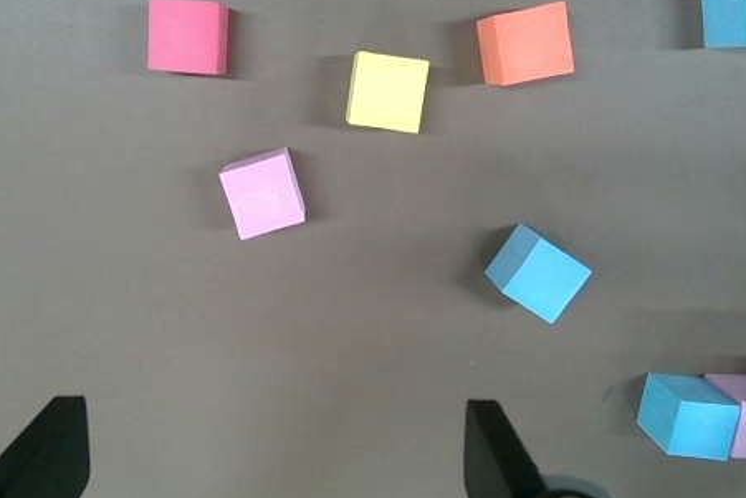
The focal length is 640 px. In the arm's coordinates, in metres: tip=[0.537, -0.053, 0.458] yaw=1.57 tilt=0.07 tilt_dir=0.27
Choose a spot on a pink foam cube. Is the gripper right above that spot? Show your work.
Pink foam cube: pixel (262, 187)
Spot straight below the gripper: (296, 195)
Error right in the image ≈ -0.030 m
Error up in the image ≈ 0.008 m
Image right, in the arm's axes = (cos(yaw), sin(yaw)) = (cos(1.57), sin(1.57)) = (0.001, 1.000)
Image up, in the arm's axes = (-sin(yaw), cos(yaw)) = (-1.000, 0.001)
Move = error right · image right + error up · image up = -0.030 · (0.001, 1.000) + 0.008 · (-1.000, 0.001) = (-0.008, -0.030) m
Goal = tip + move = (0.537, -0.053) + (-0.008, -0.030) = (0.529, -0.083) m
Length of the move = √((-0.008)² + (-0.030)²) = 0.031 m
Lined up (within 0.02 m)? 0.031 ≥ 0.02, so no
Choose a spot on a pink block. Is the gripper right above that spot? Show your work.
Pink block: pixel (187, 28)
Spot straight below the gripper: (296, 195)
Error right in the image ≈ -0.088 m
Error up in the image ≈ 0.144 m
Image right, in the arm's axes = (cos(yaw), sin(yaw)) = (cos(1.57), sin(1.57)) = (0.001, 1.000)
Image up, in the arm's axes = (-sin(yaw), cos(yaw)) = (-1.000, 0.001)
Move = error right · image right + error up · image up = -0.088 · (0.001, 1.000) + 0.144 · (-1.000, 0.001) = (-0.144, -0.088) m
Goal = tip + move = (0.537, -0.053) + (-0.144, -0.088) = (0.393, -0.141) m
Length of the move = √((-0.144)² + (-0.088)²) = 0.169 m
Lined up (within 0.02 m)? 0.169 ≥ 0.02, so no
